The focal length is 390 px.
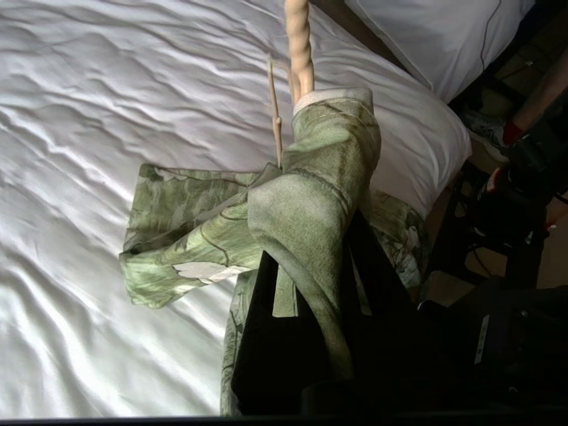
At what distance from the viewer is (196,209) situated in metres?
0.495

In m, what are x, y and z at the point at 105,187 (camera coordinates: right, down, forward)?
(-0.232, -0.032, 0.487)

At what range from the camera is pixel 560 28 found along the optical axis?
115.2 centimetres

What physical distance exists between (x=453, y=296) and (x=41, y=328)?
0.513 meters

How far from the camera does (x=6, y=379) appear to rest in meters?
0.377

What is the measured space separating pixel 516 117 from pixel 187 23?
1.270 metres

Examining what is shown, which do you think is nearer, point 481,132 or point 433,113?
point 433,113

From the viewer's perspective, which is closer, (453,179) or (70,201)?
(70,201)

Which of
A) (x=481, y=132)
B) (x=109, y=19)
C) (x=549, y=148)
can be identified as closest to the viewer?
(x=549, y=148)

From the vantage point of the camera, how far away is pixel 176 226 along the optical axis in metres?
0.476

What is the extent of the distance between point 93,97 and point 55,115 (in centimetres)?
5.8

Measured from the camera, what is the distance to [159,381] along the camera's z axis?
409 mm

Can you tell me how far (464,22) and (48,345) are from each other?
1.241 metres

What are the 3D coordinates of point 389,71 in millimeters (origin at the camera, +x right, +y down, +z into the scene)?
(197, -268, 729)

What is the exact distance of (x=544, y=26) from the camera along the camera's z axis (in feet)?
3.780

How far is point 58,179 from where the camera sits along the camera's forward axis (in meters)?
0.478

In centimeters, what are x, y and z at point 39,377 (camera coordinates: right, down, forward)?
(-25.4, 17.1, 38.5)

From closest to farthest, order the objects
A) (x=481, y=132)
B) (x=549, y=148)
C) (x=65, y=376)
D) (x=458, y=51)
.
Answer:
1. (x=65, y=376)
2. (x=549, y=148)
3. (x=458, y=51)
4. (x=481, y=132)

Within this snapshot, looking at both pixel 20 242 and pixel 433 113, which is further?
pixel 433 113

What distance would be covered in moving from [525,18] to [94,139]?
1.259 m

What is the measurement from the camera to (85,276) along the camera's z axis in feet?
1.430

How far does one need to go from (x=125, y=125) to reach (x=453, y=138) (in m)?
0.568

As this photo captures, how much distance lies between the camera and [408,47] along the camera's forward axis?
1175 mm
